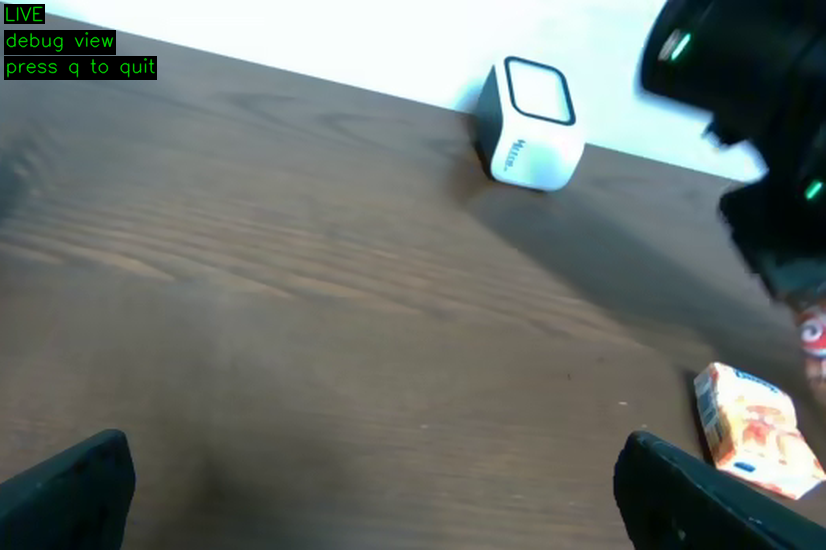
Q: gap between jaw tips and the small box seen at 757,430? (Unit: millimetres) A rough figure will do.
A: 323 millimetres
